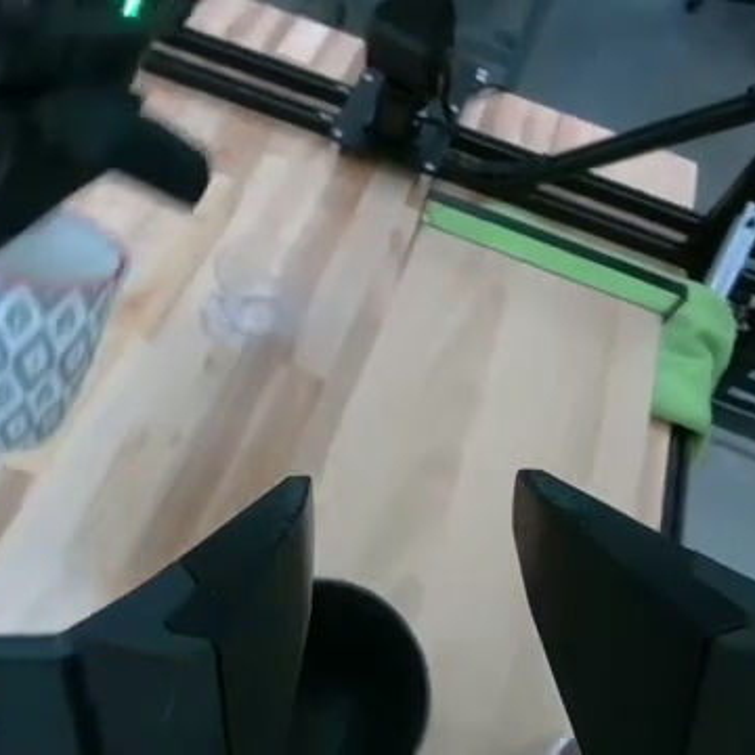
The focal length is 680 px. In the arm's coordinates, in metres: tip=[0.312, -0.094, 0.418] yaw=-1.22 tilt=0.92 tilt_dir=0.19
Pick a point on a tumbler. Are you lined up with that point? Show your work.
Tumbler: at (363, 661)
Spot straight below the gripper: (240, 732)
Error right in the image ≈ 0.035 m
Error up in the image ≈ 0.009 m
Image right, in the arm's axes = (cos(yaw), sin(yaw)) = (cos(-1.22), sin(-1.22)) = (0.344, -0.939)
Image up, in the arm's axes = (-sin(yaw), cos(yaw)) = (0.939, 0.344)
Move = error right × image right + error up × image up = 0.035 × (0.344, -0.939) + 0.009 × (0.939, 0.344) = (0.020, -0.030) m
Target = tip + move = (0.312, -0.094) + (0.020, -0.030) = (0.332, -0.124) m
Length of the move = √(0.020² + (-0.030)²) = 0.036 m
Lined up (within 0.02 m)? 0.036 ≥ 0.02, so no
